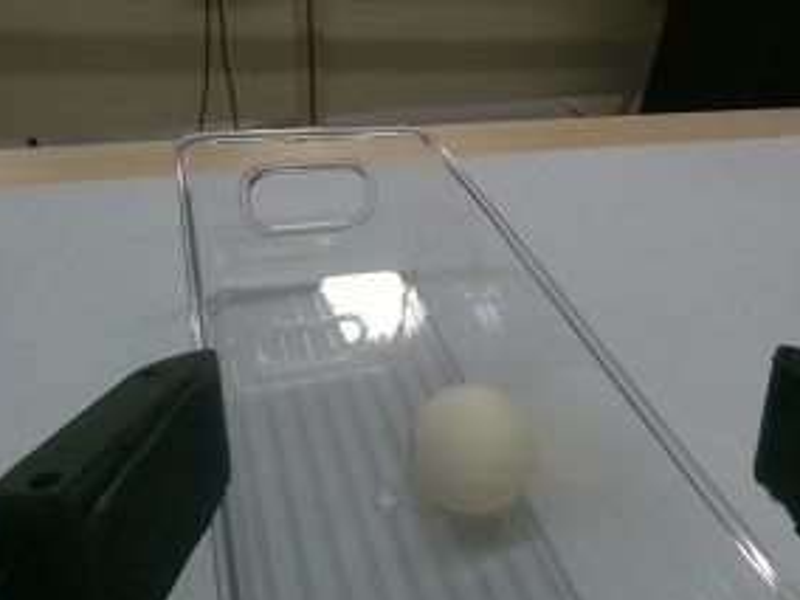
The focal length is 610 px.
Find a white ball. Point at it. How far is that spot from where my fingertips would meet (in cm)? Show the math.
Where the fingertips would meet: pixel (483, 378), depth ≈ 11.4 cm
White ball: pixel (474, 449), depth ≈ 18.3 cm
Forward = object depth - fingertip depth = 18.3 - 11.4 = 6.9 cm
Right of the fingertips ≈ 0.3 cm
Down from the fingertips ≈ 2.6 cm
Total distance = √(forward² + right² + down²) = √(6.9² + 0.3² + 2.6²) = 7.4 cm
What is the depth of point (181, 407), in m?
0.077
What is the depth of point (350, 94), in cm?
147.8
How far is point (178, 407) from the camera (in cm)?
7.7
